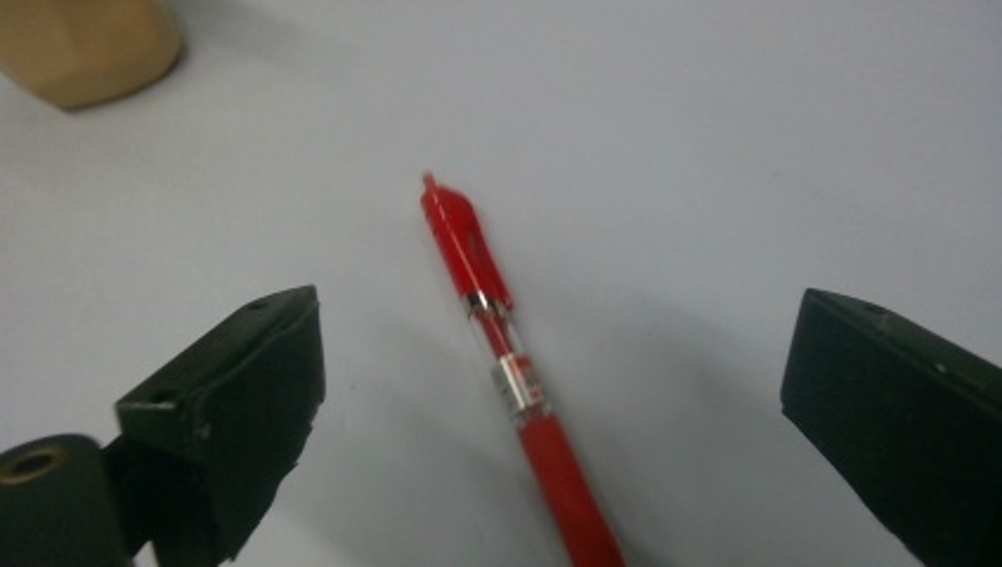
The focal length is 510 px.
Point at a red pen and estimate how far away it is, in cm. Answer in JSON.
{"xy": [589, 542], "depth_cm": 12.4}
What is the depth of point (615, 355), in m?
0.15
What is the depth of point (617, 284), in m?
0.17
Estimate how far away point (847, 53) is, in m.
0.22
